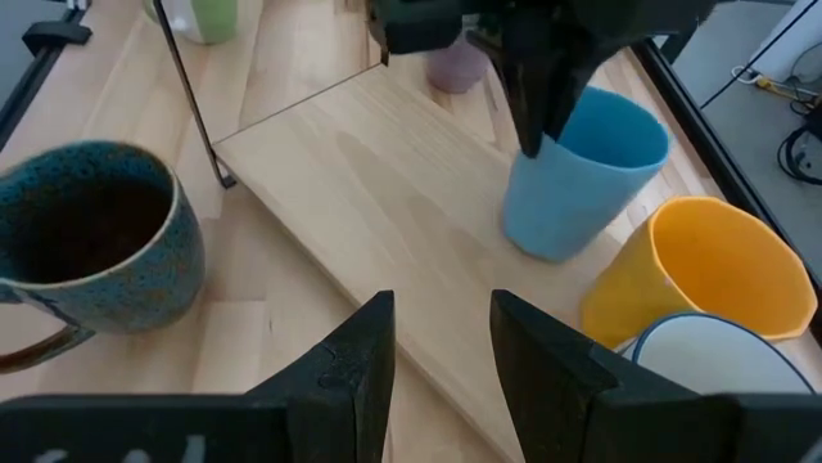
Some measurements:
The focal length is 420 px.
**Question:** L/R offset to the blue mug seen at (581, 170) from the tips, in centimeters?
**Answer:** Right: 9.1 centimeters.

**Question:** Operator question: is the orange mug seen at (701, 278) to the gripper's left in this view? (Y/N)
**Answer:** N.

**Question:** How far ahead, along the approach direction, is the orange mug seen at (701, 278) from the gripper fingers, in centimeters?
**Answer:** 14.6 centimeters.

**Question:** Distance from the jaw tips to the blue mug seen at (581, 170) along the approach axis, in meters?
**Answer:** 0.147 meters.

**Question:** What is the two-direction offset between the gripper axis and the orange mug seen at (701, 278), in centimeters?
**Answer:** Right: 18.1 centimeters and down: 6.6 centimeters.

